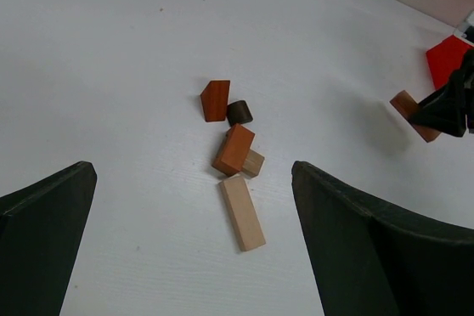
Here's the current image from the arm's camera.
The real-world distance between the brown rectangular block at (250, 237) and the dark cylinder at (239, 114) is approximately 16.1 cm.
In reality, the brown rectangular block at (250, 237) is 3.3 cm wide.
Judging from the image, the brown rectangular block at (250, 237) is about 8.8 cm long.
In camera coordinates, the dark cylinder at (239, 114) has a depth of 45.5 cm.
